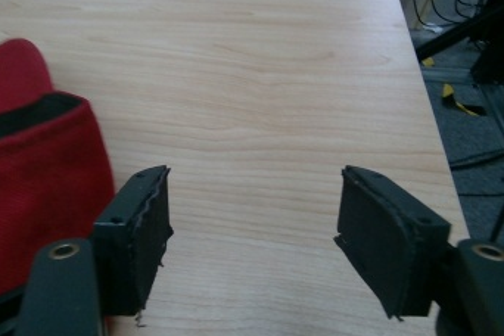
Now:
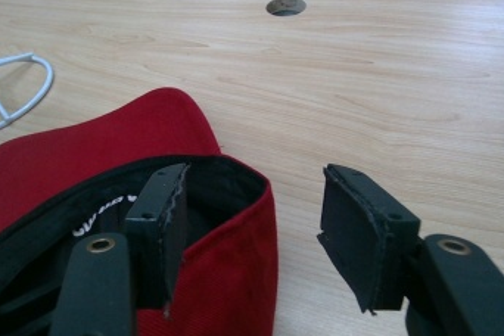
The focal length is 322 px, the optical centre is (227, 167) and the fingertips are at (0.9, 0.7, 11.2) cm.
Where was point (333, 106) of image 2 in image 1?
[211, 55]
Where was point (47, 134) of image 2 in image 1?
out of view
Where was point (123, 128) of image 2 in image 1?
out of view
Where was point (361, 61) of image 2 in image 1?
[242, 13]
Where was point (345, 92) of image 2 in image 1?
[224, 41]
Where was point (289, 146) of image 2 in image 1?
[160, 96]
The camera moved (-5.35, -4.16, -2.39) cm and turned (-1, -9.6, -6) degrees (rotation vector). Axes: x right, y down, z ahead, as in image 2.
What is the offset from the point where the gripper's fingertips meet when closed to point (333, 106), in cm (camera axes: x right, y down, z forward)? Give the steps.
Match in image 1: (211, 55)
Lens distortion: small
Corrected for the turn = (211, 55) rotated by (1, 9.6, 6) degrees = (277, 49)
Shift in y = 49 - 106 = -57 px
Pixels from centre = 49 - 167 = -118 px
Depth = (focal length * move down - pixels from centre * move ahead) / shift = (322 * (-4.16) - (-118) * (-2.39)) / (-57) = (-1339.52 - 282.02) / (-57) = -1621.54 / (-57) = 28.4 cm
Right of the camera = (x - centre x) * depth / focal length = (333 - 227) * 28.4 / 322 = 9.3 cm
Down from the camera = (y - centre y) * depth / focal length = (106 - 167) * 28.4 / 322 = -5.4 cm
From the fingertips = (right, down, depth) - fingertips = (9.3, -5.4, 28.4) - (0.9, 0.7, 11.2) = (8.4, -6.1, 17.2) cm
Between the fingers? no
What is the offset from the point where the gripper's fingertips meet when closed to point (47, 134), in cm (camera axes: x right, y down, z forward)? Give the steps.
Match in image 1: out of view, so can't triangulate
Estimated depth ≈ 28.0 cm
Right of the camera ≈ -15.8 cm
Down from the camera ≈ -2.9 cm
From the fingertips = (right, down, depth) - fingertips = (-15.8, -2.9, 28.0) - (0.9, 0.7, 11.2) = (-16.7, -3.6, 16.8) cm
Between the fingers? no
